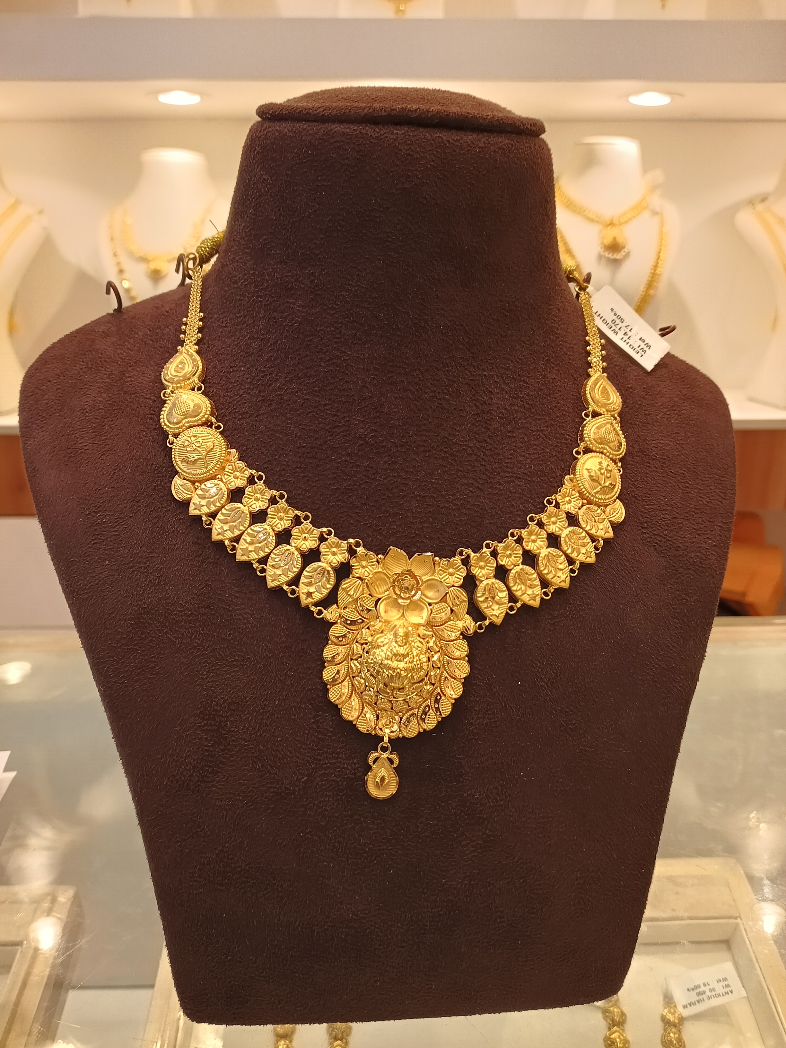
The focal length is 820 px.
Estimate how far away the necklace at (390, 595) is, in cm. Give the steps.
Edges: (218, 233), (390, 796)
Real span ≈ 20.9 cm
Apparent span = sqrt((390 - 218)^2 + (796 - 233)^2) = 589 px
Depth = focal length * real span / apparent span = 820 * 20.9 / 589 = 29.1 cm
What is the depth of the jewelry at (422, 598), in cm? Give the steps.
Edges: (217, 233), (387, 797)
Real span ≈ 20.9 cm
Apparent span = sqrt((387 - 217)^2 + (797 - 233)^2) = 589 px
Depth = focal length * real span / apparent span = 820 * 20.9 / 589 = 29.1 cm
